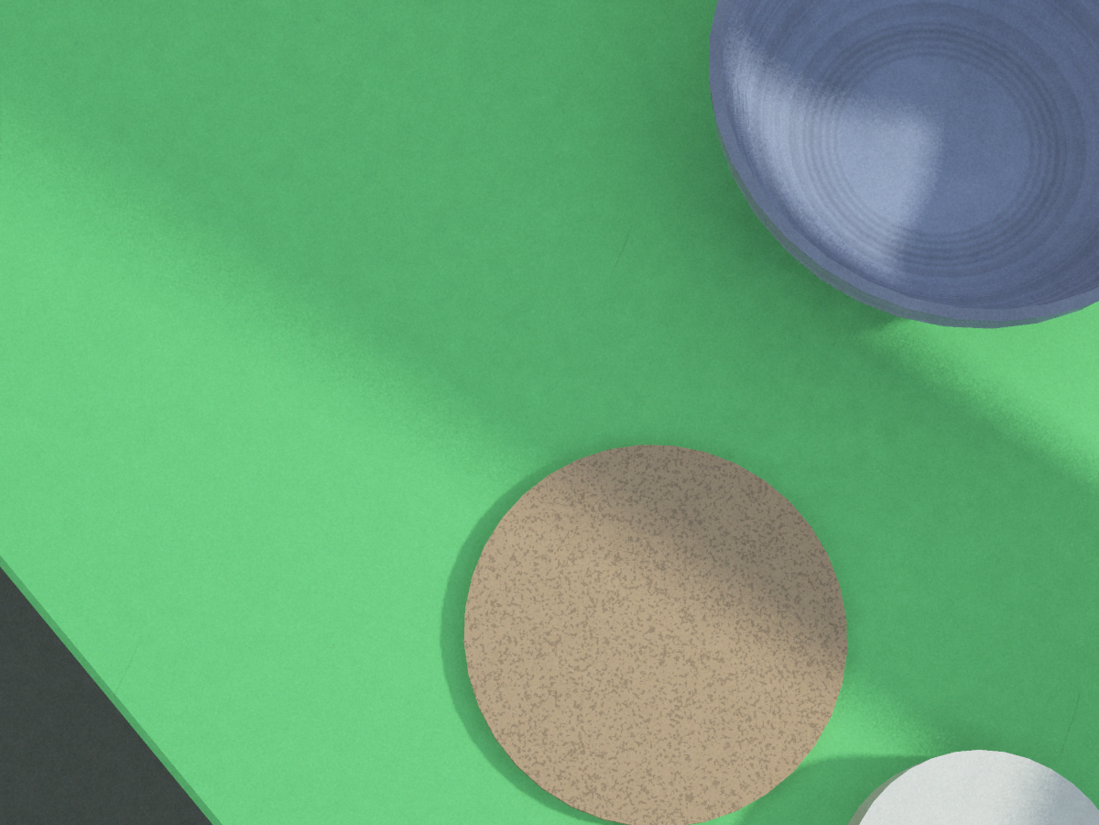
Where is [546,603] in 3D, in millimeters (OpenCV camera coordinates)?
(-1, 49, 461)

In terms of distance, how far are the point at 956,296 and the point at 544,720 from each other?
15.5 cm

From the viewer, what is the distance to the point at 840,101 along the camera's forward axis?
1.644 feet

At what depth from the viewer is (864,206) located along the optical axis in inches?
19.39

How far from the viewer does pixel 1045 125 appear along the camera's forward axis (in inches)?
19.67

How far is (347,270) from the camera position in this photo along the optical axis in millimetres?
489

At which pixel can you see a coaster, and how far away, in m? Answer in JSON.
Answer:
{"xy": [655, 635], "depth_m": 0.459}

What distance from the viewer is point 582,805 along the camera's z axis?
44.7cm

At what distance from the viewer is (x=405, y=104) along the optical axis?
50.3 cm

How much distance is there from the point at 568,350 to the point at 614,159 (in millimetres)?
57

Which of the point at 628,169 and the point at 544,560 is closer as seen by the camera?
the point at 544,560

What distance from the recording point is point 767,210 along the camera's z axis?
1.455 feet

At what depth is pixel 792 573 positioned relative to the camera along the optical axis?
1.523ft

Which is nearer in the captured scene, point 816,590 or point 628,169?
point 816,590

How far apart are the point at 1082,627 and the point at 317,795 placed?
202 mm

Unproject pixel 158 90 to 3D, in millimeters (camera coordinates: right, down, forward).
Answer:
(-110, -90, 503)

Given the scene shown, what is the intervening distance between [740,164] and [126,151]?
17.3 centimetres
